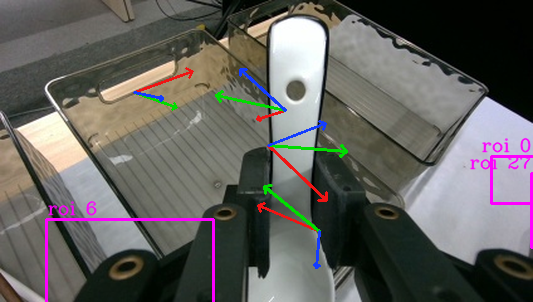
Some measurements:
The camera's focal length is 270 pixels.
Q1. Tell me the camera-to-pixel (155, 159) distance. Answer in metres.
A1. I'd say 0.277 m.

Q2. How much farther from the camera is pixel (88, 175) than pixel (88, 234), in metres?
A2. 0.053 m, approximately.

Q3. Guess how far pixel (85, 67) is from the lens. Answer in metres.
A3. 1.245 m from the camera.

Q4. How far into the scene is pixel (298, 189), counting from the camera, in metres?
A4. I'd estimate 0.088 m.

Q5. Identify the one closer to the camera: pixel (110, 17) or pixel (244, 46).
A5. That's pixel (244, 46).

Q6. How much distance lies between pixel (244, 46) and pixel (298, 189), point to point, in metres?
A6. Close to 0.257 m.

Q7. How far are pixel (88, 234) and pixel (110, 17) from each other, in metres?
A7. My estimate is 1.655 m.

